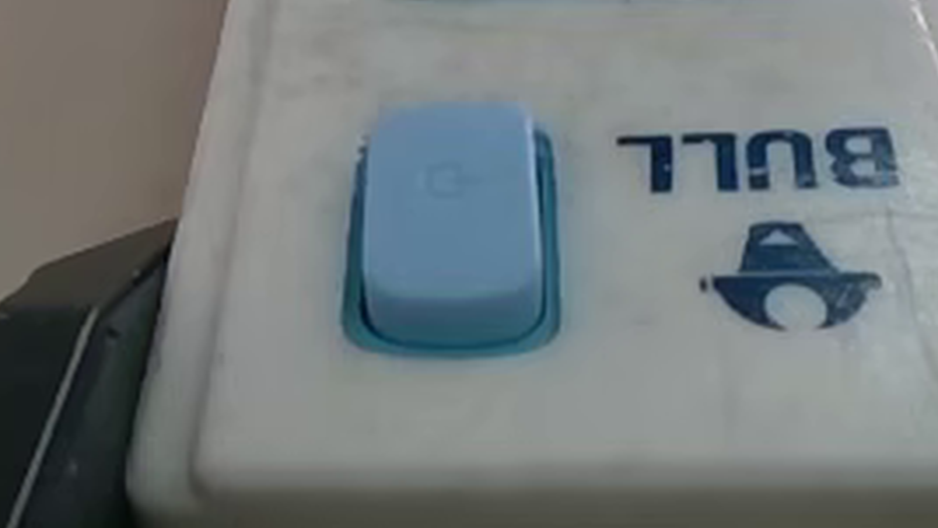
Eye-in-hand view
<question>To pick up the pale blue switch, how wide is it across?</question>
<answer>1.2 centimeters</answer>
